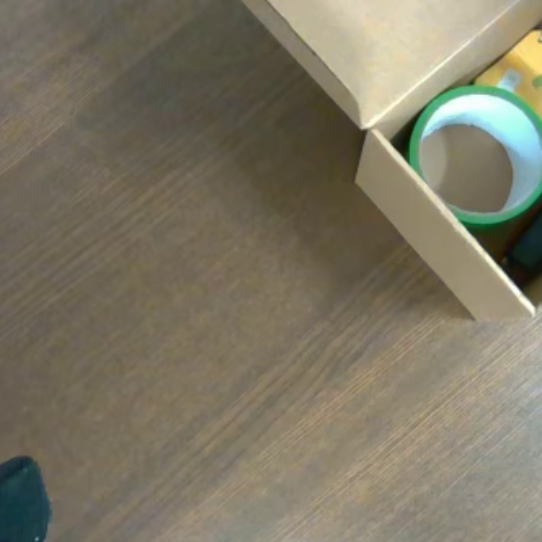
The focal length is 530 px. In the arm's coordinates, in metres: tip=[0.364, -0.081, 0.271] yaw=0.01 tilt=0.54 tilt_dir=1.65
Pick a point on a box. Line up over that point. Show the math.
Box: pixel (387, 51)
Going straight down, the gripper lands at: (328, 377)
Offset right in the picture ~ 0.033 m
Offset up in the picture ~ 0.183 m
Picture right, in the arm's axes = (cos(yaw), sin(yaw)) = (cos(0.01), sin(0.01)) = (1.000, 0.010)
Picture up, in the arm's axes = (-sin(yaw), cos(yaw)) = (-0.010, 1.000)
Move = offset right * picture right + offset up * picture up = 0.033 * (1.000, 0.010) + 0.183 * (-0.010, 1.000) = (0.031, 0.183) m
Goal = tip + move = (0.364, -0.081) + (0.031, 0.183) = (0.395, 0.102) m
Distance to move = sqrt(0.031**2 + 0.183**2) = 0.186 m
Lined up already (within 0.02 m)? 0.186 >= 0.02, so no
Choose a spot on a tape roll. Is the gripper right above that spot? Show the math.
Tape roll: pixel (482, 106)
Going straight down, the gripper lands at: (328, 377)
Offset right in the picture ~ 0.102 m
Offset up in the picture ~ 0.182 m
Picture right, in the arm's axes = (cos(yaw), sin(yaw)) = (cos(0.01), sin(0.01)) = (1.000, 0.010)
Picture up, in the arm's axes = (-sin(yaw), cos(yaw)) = (-0.010, 1.000)
Move = offset right * picture right + offset up * picture up = 0.102 * (1.000, 0.010) + 0.182 * (-0.010, 1.000) = (0.100, 0.183) m
Goal = tip + move = (0.364, -0.081) + (0.100, 0.183) = (0.464, 0.102) m
Distance to move = sqrt(0.100**2 + 0.183**2) = 0.209 m
Lined up (within 0.02 m)? 0.209 >= 0.02, so no
